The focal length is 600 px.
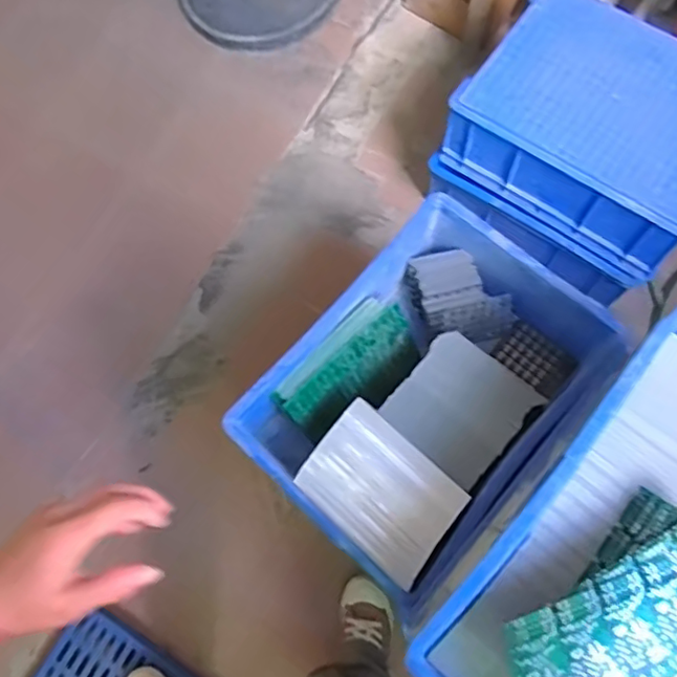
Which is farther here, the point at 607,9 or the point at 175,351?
the point at 175,351

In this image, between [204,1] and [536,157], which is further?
[204,1]

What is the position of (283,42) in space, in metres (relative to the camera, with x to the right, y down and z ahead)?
(-0.141, -0.757, 1.530)

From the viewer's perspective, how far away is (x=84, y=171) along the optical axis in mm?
1609

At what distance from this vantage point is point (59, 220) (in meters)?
1.563

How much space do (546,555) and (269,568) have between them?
705mm

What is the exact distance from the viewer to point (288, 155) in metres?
1.425

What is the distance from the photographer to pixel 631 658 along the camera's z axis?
505 mm

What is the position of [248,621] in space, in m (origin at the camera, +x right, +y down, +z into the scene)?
(-0.170, 0.538, 1.136)

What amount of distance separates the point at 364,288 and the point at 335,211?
22.01 inches

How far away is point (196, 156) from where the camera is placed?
5.238ft

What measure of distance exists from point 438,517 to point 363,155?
0.929 metres

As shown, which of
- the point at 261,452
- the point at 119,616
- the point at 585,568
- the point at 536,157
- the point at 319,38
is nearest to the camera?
the point at 585,568

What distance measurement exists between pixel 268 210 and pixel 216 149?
323 mm

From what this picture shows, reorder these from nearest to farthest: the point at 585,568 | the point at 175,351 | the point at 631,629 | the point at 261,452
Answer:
the point at 631,629
the point at 585,568
the point at 261,452
the point at 175,351

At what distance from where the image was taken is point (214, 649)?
112.7 cm

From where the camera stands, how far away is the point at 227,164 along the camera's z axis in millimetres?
1588

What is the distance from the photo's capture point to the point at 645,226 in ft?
3.306

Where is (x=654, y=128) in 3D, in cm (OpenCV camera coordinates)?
(53.2, -35.4, 100.8)

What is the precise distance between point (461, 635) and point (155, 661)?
783 mm

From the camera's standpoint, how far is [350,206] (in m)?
1.368

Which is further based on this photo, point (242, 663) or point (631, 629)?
point (242, 663)

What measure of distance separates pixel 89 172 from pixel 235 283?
23.15 inches
